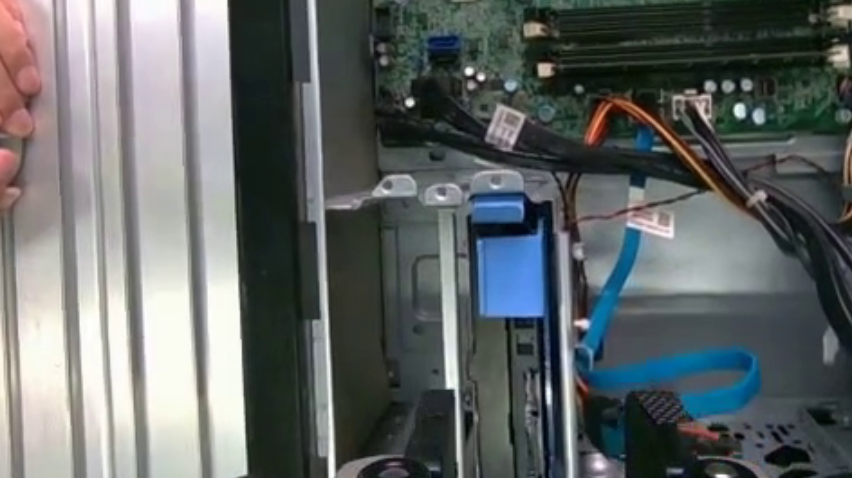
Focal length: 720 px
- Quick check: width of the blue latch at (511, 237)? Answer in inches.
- That'd be about 0.9 inches.
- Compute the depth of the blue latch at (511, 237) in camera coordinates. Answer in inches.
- Somewhere near 9.3 inches.
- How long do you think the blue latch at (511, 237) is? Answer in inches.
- Roughly 1.6 inches.
